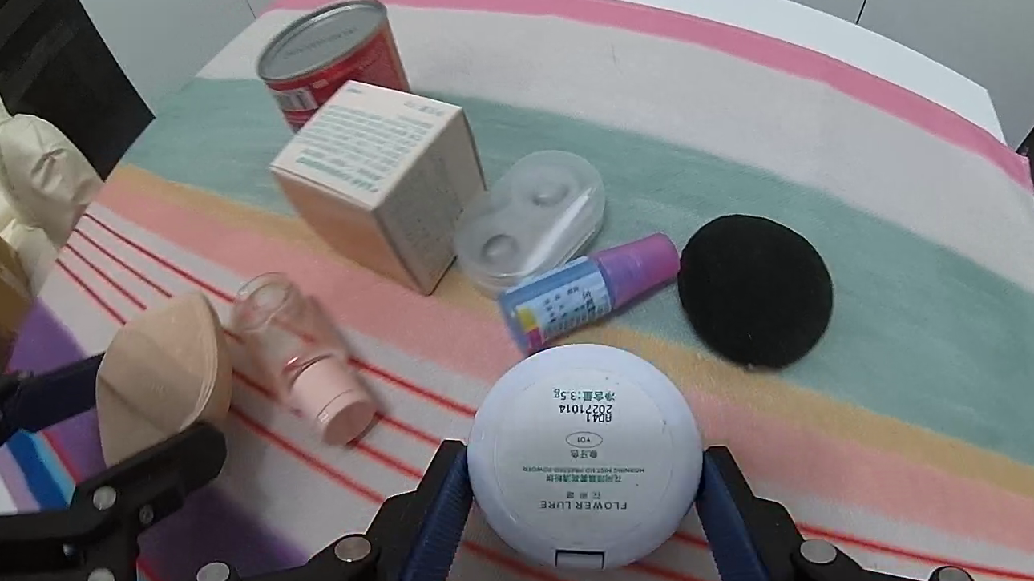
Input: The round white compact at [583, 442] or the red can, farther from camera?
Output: red can
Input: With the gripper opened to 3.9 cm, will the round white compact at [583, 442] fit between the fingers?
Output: no
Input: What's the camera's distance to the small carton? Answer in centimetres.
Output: 12
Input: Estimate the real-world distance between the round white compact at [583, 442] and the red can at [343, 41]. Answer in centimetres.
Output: 16
